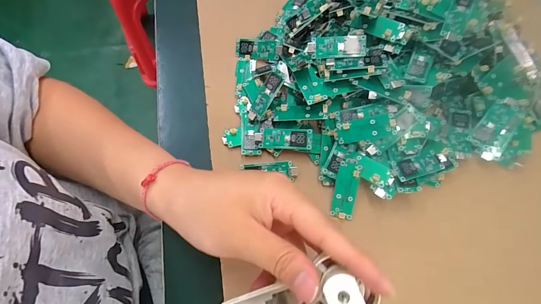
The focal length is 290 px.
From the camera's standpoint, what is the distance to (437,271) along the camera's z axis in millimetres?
239

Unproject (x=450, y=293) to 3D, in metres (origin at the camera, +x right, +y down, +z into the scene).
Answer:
(0.145, 0.114, 0.234)

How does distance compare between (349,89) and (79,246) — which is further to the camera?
(349,89)

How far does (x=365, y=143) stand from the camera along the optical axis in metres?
0.257

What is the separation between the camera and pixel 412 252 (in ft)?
0.800

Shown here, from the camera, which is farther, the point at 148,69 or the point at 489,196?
the point at 148,69

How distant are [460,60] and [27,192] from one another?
13.34 inches

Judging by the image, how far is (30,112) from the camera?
0.235m

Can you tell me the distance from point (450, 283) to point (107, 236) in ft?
0.888

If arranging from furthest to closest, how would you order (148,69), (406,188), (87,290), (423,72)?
1. (148,69)
2. (423,72)
3. (406,188)
4. (87,290)

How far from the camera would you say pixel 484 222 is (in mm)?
255

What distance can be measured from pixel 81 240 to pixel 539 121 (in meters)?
0.399

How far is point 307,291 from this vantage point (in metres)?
0.150

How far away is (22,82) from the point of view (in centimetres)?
23.0

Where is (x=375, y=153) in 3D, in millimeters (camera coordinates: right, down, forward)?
(93, 1, 260)

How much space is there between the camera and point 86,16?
4.804 ft

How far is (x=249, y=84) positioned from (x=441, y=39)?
0.178 meters

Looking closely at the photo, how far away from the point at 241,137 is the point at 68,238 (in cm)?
15.2

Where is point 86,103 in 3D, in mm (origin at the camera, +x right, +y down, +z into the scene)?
(-169, -44, 268)

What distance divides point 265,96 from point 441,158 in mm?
165

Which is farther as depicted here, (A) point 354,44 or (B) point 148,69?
(B) point 148,69

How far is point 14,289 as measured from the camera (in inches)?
5.91

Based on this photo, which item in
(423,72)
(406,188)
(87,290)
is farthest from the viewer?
(423,72)
